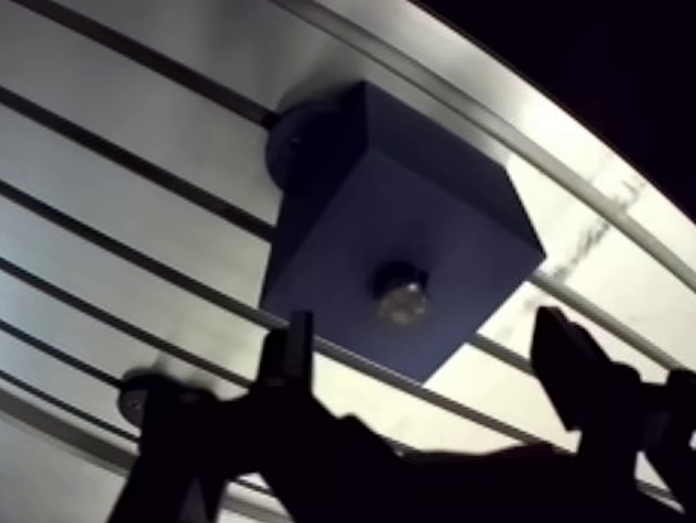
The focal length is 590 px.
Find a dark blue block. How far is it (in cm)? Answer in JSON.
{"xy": [400, 198], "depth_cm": 18.3}
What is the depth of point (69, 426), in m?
0.377
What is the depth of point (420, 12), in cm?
21.2
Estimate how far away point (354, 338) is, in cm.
21.5
